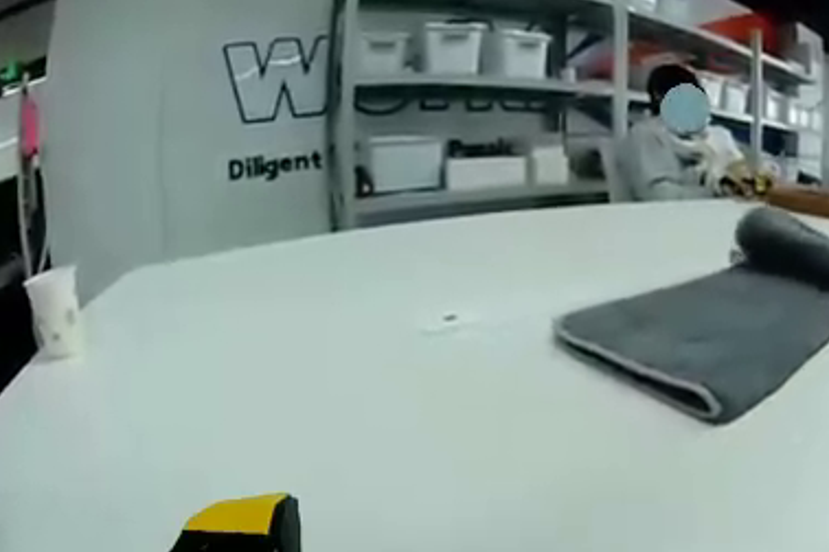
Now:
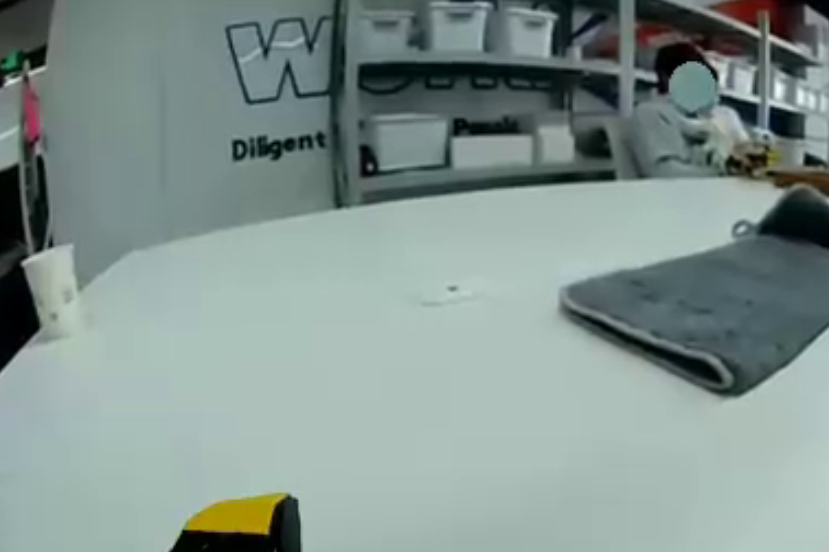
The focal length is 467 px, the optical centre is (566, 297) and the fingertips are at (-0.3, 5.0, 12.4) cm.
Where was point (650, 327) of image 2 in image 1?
[640, 357]
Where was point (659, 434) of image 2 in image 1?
[649, 462]
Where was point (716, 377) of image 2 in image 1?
[704, 406]
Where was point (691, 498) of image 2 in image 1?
[681, 523]
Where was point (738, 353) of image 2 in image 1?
[725, 382]
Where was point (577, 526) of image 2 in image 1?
[572, 550]
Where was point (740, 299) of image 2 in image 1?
[727, 328]
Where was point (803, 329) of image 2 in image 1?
[788, 358]
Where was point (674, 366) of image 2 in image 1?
[664, 396]
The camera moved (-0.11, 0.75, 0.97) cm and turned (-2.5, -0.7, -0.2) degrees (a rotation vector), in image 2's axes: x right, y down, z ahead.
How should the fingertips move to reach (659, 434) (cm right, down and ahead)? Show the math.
In image 1: (649, 462)
Lens distortion: small
With the camera's turn undone = (649, 462) rotated by (2.5, 0.7, 0.2) degrees = (653, 440)
Shift in x = 653 − 659 = -6 px, too small to triangulate
Estimated depth ≈ 20.5 cm
Right of the camera ≈ 4.2 cm
Down from the camera ≈ 6.3 cm
From the fingertips = (right, down, depth) − fingertips = (4.2, 6.3, 20.5) − (-0.3, 5.0, 12.4) = (4.5, 1.3, 8.1) cm
Is that point where the fingertips would close? no
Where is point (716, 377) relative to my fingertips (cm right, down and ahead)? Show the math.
In image 1: (704, 406)
Lens distortion: small
With the camera's turn undone = (704, 406) rotated by (2.5, 0.7, 0.2) degrees = (709, 386)
Shift in y = 386 − 377 = 9 px, too small to triangulate
Estimated depth ≈ 24.5 cm
Right of the camera ≈ 8.2 cm
Down from the camera ≈ 4.5 cm
From the fingertips = (right, down, depth) − fingertips = (8.2, 4.5, 24.5) − (-0.3, 5.0, 12.4) = (8.5, -0.5, 12.1) cm
Is that point where the fingertips would close? no
